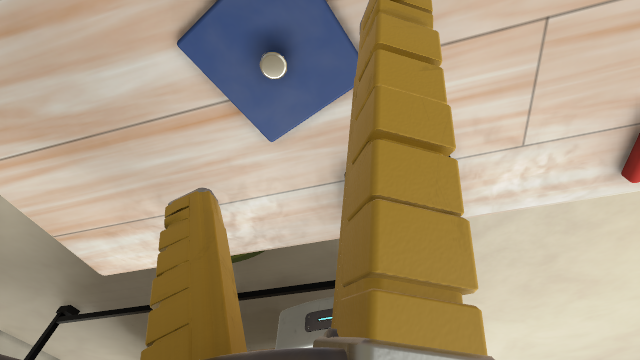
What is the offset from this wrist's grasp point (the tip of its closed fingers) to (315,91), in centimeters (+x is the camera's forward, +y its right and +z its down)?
(16.2, -0.9, -8.7)

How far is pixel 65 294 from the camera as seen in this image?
2156 mm

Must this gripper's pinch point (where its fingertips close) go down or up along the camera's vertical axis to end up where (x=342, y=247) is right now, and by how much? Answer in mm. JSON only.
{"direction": "down", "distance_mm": 18}

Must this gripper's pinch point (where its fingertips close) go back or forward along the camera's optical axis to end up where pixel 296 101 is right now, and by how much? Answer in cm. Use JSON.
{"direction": "forward", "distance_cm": 16.9}

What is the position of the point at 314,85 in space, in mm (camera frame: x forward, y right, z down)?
(299, -6, -96)

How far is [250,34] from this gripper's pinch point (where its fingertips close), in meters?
0.195

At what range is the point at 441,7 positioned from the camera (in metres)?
0.261

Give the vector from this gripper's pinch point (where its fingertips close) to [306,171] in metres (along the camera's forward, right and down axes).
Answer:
(0.237, -0.022, -0.007)

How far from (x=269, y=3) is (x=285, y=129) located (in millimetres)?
123

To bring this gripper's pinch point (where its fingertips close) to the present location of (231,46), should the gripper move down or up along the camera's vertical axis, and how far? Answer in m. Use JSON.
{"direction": "up", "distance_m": 0.122}

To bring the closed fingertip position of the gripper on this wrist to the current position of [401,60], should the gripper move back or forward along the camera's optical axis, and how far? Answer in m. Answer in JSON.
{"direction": "back", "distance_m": 0.076}

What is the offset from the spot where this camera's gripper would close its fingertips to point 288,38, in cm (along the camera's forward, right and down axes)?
(13.0, -3.3, -12.7)

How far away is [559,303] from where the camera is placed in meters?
2.111

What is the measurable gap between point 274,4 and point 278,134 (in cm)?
12.9

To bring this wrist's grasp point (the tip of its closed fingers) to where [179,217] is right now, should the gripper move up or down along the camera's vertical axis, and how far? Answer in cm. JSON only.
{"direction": "down", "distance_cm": 2.1}

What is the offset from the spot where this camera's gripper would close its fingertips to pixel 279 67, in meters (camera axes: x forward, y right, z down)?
(0.129, -0.042, -0.099)

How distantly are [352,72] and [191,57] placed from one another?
0.157 metres

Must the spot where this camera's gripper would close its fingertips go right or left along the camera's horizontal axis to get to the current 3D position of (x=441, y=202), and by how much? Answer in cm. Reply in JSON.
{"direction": "right", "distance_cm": 1.6}

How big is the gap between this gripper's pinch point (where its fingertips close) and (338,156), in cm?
22.3

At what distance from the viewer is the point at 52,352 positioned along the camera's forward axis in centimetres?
283.5
